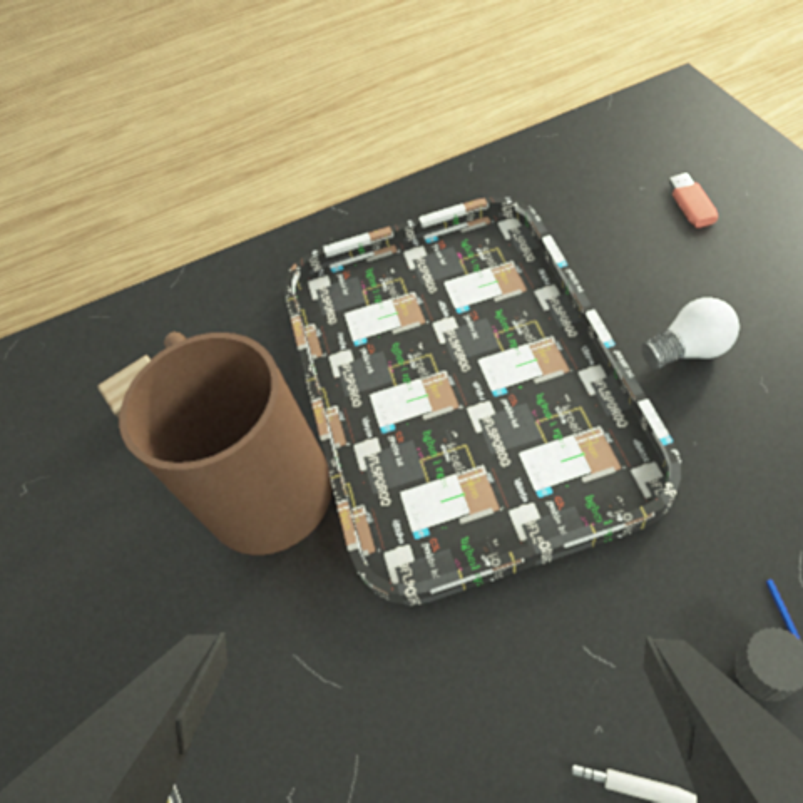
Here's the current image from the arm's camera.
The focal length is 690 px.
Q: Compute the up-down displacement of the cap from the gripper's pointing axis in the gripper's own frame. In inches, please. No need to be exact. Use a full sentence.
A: Aligning the fingers with the cap, as seen in the wrist camera, takes a vertical move of 4 inches down.
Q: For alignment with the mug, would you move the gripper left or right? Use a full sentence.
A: To line up with the mug, the gripper must shift left.
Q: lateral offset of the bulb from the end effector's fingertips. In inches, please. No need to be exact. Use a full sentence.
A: The left/right displacement of the bulb relative to the tool tip is 5 inches right.
